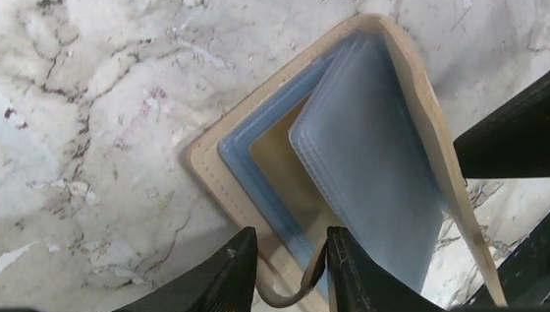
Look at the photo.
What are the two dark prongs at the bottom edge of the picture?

Gripper fingers

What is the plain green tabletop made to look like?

It's pale and veined like marble, not green

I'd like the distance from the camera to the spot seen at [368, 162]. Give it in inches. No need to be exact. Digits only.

6

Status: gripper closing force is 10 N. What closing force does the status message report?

The reported closing force is 10 N.

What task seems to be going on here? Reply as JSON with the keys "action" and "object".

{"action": "opening or holding open", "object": "tan holder with blue-grey inner layers"}

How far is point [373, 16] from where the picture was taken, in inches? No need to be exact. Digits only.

6

